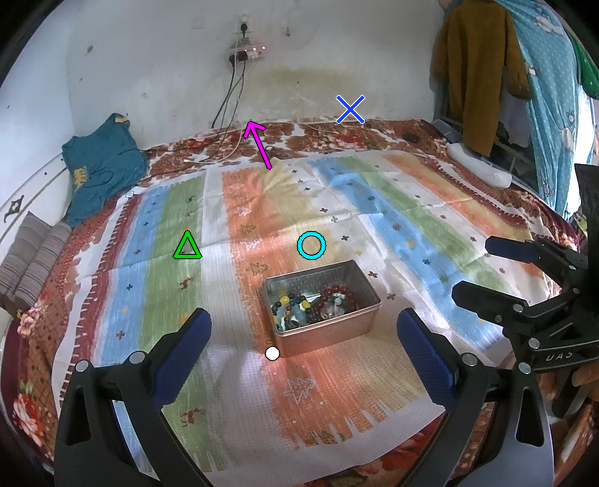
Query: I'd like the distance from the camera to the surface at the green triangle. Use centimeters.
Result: 45.1
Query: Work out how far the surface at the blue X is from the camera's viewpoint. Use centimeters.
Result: 106.8
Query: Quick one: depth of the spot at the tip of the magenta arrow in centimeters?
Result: 98.3
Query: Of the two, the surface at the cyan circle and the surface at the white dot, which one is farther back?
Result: surface at the cyan circle
